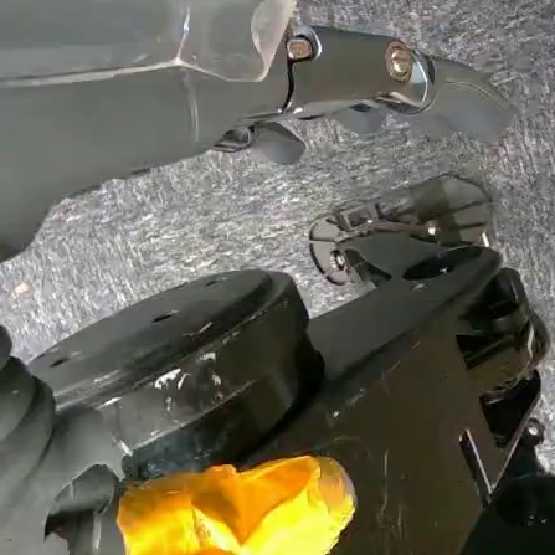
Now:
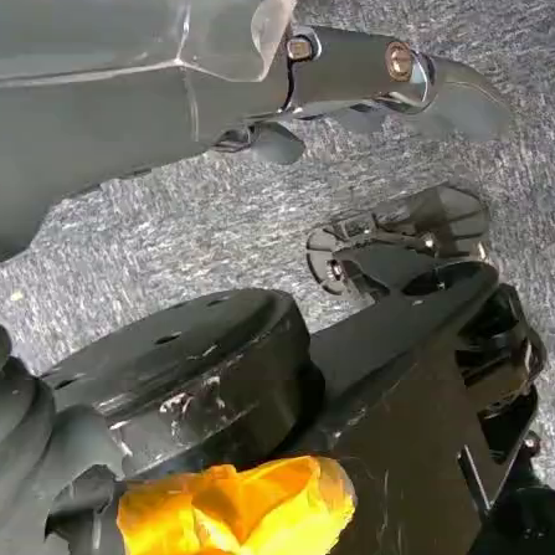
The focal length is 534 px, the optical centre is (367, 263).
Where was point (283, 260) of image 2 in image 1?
[286, 251]
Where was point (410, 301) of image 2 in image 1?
[411, 284]
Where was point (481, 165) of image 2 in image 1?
[484, 154]
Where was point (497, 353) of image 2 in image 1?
[499, 336]
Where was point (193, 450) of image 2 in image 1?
[188, 426]
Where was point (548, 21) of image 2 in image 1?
[552, 7]
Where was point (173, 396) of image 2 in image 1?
[168, 372]
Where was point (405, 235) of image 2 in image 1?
[408, 224]
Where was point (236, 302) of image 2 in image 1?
[234, 281]
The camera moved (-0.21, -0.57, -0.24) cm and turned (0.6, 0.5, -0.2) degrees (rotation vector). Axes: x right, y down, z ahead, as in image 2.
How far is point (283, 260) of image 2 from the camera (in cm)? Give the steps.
In image 1: (286, 251)
Lens distortion: small
With the camera's turn undone = (286, 251) rotated by (-0.6, -0.5, 0.2) degrees = (281, 256)
Shift in y = 256 - 260 = -4 px, too small to triangulate
Depth ≈ 76.7 cm
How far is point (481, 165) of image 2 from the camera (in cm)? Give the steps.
In image 1: (484, 154)
Lens distortion: small
With the camera's turn undone = (484, 154) rotated by (-0.6, -0.5, 0.2) degrees = (479, 160)
Shift in y = 160 - 165 = -5 px, too small to triangulate
Depth ≈ 66.1 cm
